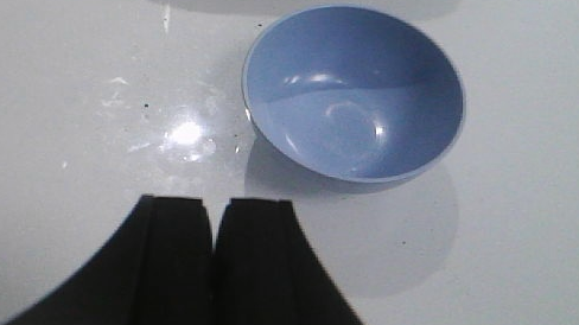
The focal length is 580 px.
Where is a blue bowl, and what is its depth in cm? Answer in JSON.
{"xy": [351, 91], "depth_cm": 41.2}
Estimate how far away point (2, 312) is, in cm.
33.0
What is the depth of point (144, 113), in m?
0.409
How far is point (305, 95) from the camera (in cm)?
40.8
